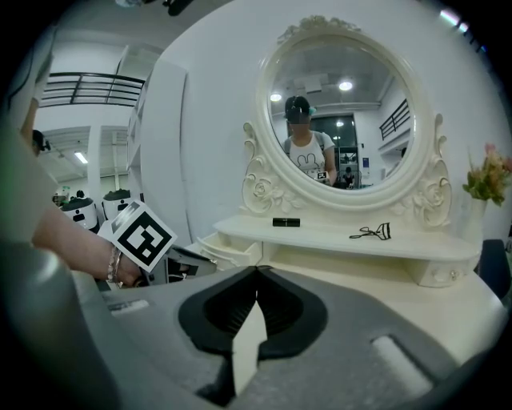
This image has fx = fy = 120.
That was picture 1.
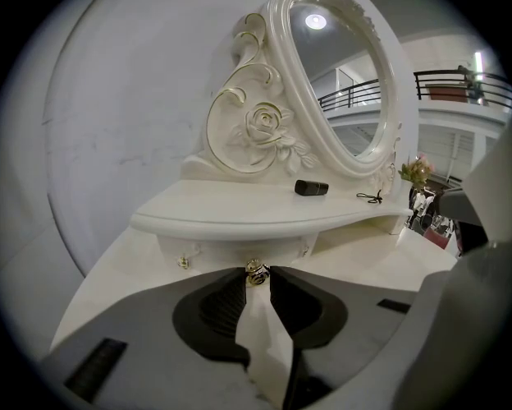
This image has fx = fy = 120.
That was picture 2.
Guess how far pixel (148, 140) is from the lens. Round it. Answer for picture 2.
Around 6 inches.
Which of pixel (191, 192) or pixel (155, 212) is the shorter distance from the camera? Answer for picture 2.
Pixel (155, 212) sits closer.
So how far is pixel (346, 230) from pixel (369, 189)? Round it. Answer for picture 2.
It's about 7 inches.
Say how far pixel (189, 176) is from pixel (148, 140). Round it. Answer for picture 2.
The distance is about 4 inches.
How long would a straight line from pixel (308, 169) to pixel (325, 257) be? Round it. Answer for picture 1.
About 10 inches apart.
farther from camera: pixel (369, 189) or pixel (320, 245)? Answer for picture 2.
That's pixel (369, 189).
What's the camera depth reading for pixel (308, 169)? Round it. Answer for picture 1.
The camera is 12 inches from pixel (308, 169).
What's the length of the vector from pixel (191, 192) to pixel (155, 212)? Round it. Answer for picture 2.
Roughly 2 inches in a straight line.
